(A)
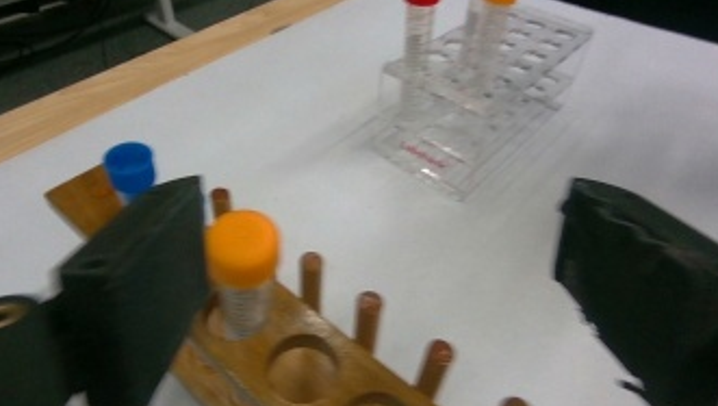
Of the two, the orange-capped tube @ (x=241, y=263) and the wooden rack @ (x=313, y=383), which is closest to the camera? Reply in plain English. The orange-capped tube is in front.
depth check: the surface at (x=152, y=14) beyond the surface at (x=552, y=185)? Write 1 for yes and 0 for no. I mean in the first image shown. 1
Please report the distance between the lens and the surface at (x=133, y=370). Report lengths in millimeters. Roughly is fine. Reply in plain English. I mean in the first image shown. Its depth is about 65mm.
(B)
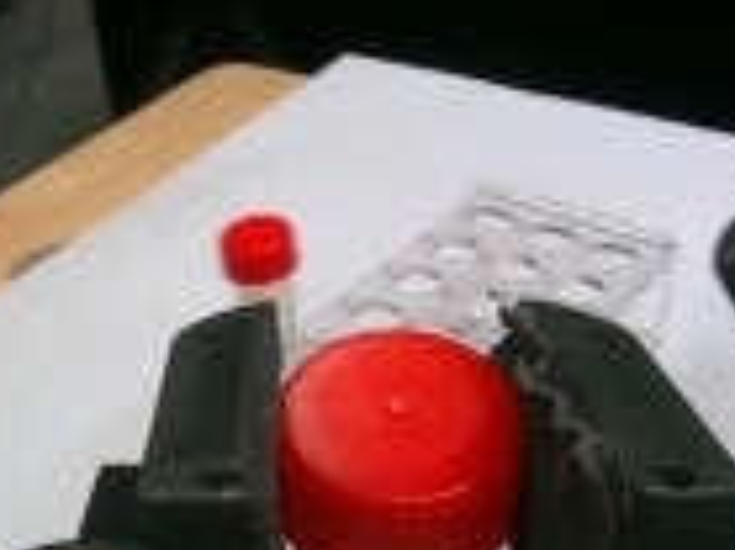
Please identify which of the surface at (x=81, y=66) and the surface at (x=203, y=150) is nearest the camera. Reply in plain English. The surface at (x=203, y=150) is closer.
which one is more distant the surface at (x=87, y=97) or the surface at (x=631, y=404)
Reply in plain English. The surface at (x=87, y=97) is the more distant one.
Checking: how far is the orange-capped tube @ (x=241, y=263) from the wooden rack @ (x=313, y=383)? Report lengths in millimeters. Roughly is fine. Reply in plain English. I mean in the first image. Estimated: 52mm.
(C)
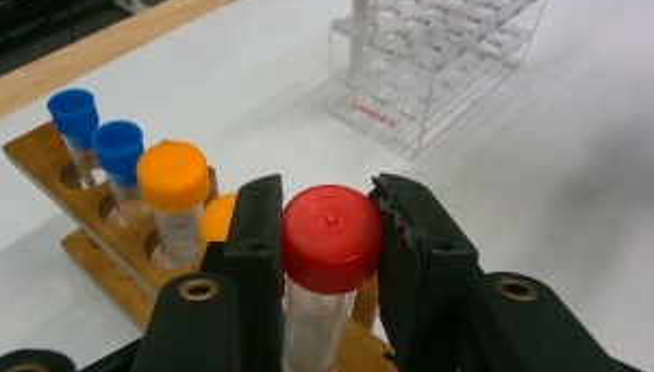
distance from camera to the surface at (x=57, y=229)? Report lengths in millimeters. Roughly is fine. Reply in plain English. It's roughly 276mm from the lens.
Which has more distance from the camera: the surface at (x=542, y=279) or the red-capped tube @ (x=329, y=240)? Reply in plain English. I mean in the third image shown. My answer is the surface at (x=542, y=279).
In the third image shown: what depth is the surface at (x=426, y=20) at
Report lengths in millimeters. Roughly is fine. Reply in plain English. Somewhere near 321mm.
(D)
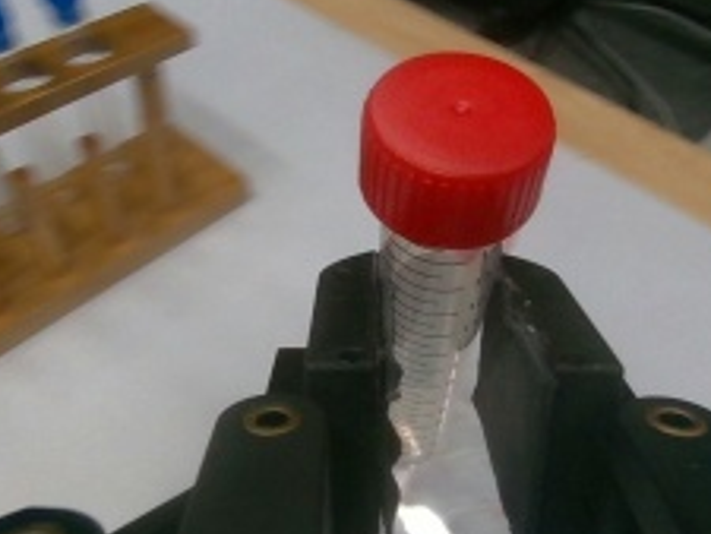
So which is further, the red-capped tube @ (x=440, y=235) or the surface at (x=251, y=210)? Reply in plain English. The surface at (x=251, y=210), by depth.
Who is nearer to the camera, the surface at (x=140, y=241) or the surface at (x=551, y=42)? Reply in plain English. The surface at (x=140, y=241) is closest.
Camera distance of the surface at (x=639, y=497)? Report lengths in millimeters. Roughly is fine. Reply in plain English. Somewhere near 63mm.
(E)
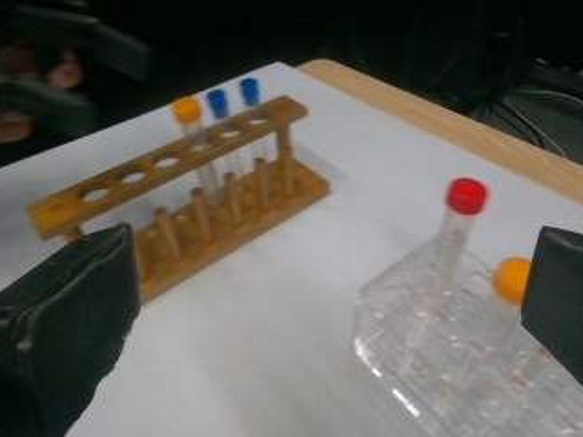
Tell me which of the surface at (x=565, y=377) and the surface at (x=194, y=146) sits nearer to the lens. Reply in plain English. Closer: the surface at (x=565, y=377)
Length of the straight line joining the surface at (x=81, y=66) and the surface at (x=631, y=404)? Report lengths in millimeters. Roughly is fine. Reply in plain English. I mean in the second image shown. It's about 2334mm.
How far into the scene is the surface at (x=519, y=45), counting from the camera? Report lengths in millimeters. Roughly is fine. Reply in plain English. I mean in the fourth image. 1690mm, roughly.
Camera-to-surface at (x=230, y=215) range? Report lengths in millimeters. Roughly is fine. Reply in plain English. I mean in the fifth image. Depth: 366mm.
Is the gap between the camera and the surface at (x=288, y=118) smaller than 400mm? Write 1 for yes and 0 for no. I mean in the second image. 0
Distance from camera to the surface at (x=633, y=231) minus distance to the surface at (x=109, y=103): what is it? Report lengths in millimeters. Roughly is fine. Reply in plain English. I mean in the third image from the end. Roughly -77mm.
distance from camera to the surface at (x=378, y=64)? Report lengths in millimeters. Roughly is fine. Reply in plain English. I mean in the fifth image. Close to 1603mm.
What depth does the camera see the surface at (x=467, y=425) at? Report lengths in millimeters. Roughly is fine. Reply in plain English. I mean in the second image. That's 86mm.
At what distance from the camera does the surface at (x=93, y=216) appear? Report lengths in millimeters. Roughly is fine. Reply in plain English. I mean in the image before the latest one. Looks like 331mm.
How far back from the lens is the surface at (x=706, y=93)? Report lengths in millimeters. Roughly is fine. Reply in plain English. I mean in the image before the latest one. That's 1613mm.
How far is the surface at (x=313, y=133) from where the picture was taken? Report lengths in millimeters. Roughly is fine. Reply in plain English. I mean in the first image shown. That's 369mm.
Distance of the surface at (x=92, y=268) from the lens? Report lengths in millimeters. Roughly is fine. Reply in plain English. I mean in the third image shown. Looks like 239mm.
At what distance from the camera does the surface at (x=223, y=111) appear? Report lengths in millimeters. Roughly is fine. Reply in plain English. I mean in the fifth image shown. Roughly 319mm.
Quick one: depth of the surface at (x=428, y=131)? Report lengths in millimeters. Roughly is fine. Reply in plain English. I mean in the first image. Approximately 313mm.
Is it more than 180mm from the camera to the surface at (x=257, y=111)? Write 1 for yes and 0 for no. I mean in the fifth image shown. 1
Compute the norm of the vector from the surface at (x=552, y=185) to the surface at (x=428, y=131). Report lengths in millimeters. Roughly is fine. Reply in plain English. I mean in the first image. My estimate is 101mm.
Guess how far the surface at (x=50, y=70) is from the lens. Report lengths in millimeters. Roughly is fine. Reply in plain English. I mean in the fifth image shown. 274mm from the camera.
